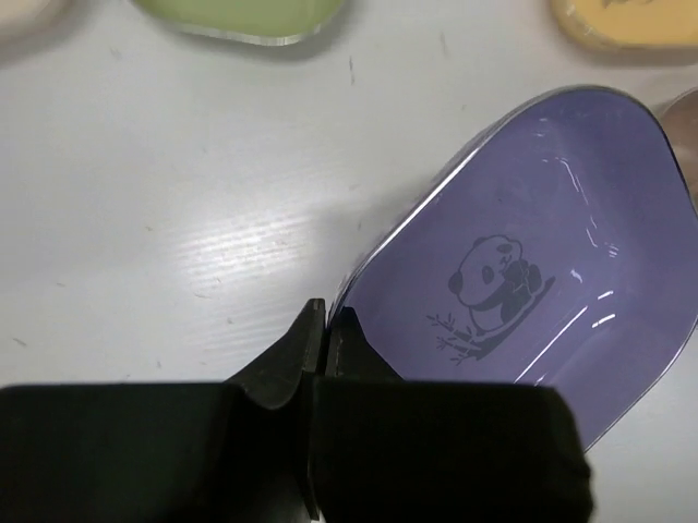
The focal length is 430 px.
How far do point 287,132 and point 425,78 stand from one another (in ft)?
0.325

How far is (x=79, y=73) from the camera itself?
0.898ft

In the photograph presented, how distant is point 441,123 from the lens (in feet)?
0.941

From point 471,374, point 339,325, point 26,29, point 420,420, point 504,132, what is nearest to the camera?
point 420,420

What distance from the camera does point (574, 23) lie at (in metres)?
0.286

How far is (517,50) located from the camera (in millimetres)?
286

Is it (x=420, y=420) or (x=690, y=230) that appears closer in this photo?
(x=420, y=420)

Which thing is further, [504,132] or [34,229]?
[34,229]

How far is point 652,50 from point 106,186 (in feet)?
1.248

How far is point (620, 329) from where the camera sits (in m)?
0.189

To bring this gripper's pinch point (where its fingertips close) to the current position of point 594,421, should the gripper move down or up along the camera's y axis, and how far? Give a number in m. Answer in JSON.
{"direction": "down", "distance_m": 0.051}

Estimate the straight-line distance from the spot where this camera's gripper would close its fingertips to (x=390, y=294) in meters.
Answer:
0.029

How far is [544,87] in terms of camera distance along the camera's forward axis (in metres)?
0.289

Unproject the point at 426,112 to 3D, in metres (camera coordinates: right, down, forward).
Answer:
(0.052, -0.102, 0.286)

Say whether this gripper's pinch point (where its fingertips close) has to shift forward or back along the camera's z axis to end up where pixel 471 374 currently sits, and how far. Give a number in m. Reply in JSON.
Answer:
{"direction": "forward", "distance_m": 0.039}

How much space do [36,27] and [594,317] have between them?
0.366 metres

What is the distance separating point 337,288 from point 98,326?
162 mm

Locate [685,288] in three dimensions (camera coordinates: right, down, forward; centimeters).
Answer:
(13.7, 0.9, 17.3)

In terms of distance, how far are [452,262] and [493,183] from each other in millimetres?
34

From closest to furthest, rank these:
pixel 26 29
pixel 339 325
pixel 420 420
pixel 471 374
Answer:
pixel 420 420 → pixel 339 325 → pixel 471 374 → pixel 26 29

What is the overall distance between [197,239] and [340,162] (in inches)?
4.23

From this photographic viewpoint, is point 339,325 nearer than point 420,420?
No

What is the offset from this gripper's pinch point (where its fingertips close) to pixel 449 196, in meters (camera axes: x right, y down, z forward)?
(0.044, -0.043, 0.013)

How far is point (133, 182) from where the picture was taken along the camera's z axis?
0.280 metres

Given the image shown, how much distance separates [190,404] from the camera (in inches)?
1.32

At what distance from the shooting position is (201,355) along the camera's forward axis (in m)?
0.289

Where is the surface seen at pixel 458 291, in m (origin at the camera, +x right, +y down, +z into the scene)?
(0.045, 0.011, 0.175)
